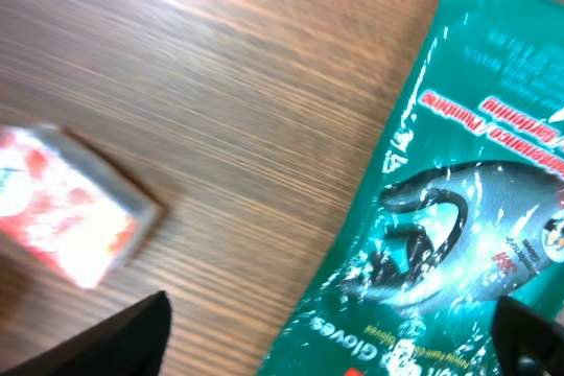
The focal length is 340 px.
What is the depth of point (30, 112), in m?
0.185
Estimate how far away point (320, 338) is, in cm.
18.8
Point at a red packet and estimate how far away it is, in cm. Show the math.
Location: (77, 214)
Edges: (25, 247), (93, 153)
Size in the image = sqrt((93 - 25)^2 + (247 - 153)^2) = 116 px
True size: about 5.8 cm
Depth = focal length * true size / size in the image = 340 * 5.8 / 116 = 17.0 cm
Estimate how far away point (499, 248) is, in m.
0.167
